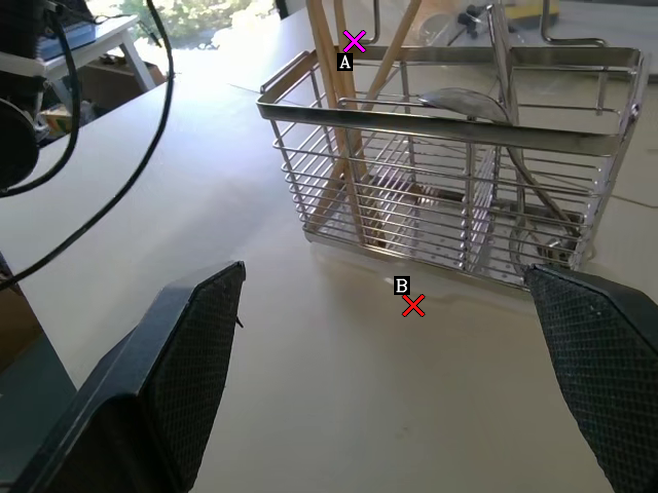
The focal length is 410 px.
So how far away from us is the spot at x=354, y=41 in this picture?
27.5 centimetres.

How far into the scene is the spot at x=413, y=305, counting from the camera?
29.4 centimetres.

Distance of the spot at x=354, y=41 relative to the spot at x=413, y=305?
18.9 centimetres.

